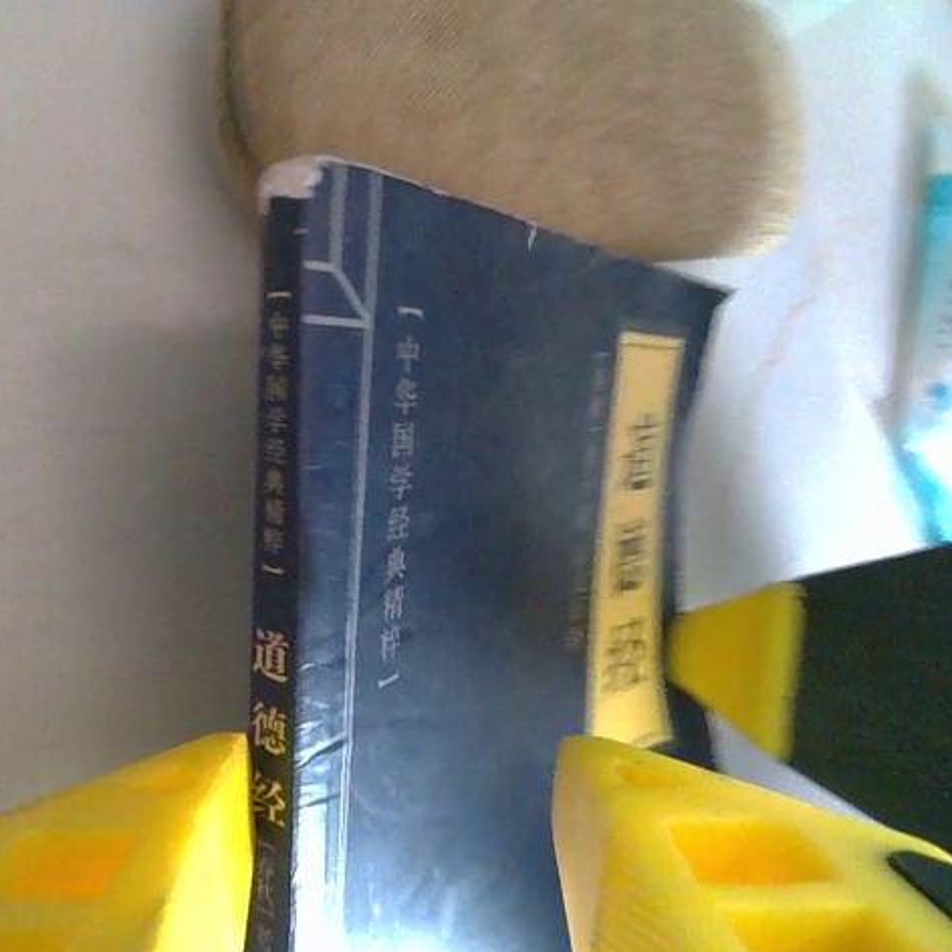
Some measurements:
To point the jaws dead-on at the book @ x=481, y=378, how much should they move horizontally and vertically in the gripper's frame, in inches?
Right: 0.4 inches, up: 1.4 inches
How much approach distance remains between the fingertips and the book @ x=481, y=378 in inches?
~1.7 inches
